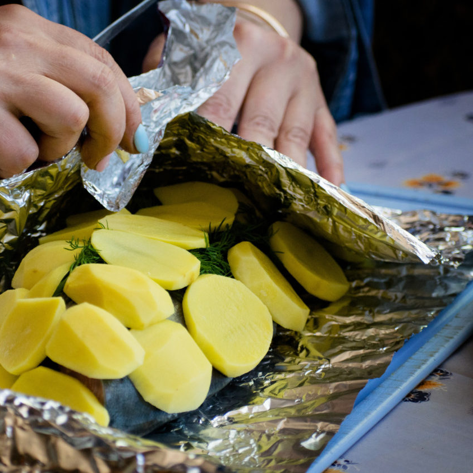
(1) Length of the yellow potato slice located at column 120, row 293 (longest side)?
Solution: I make the yellow potato slice located at column 120, row 293 about 0.055 metres.
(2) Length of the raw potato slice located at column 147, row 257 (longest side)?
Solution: I make the raw potato slice located at column 147, row 257 about 0.061 metres.
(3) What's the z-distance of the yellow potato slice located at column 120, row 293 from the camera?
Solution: The depth is 0.394 metres.
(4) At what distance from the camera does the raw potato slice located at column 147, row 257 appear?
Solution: Depth: 0.434 metres.
